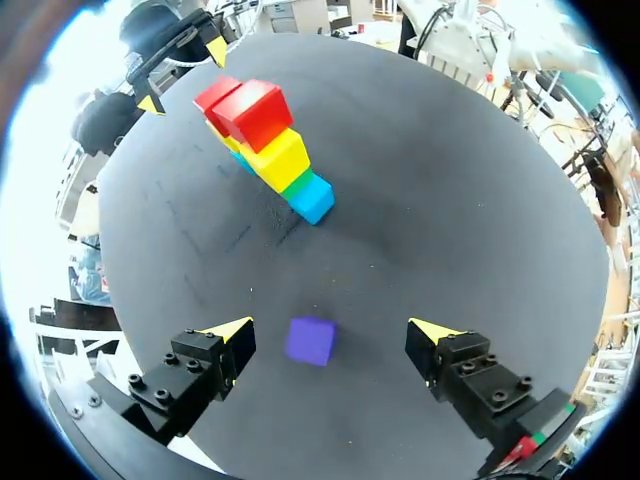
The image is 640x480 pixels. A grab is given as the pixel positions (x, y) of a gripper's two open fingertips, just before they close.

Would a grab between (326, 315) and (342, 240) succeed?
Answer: No

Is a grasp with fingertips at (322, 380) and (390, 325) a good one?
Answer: No

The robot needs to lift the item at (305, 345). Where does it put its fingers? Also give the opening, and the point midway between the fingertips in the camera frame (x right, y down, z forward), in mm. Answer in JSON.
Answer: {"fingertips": [[283, 327], [348, 344]], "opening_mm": 55, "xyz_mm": [-12, 75, 160]}

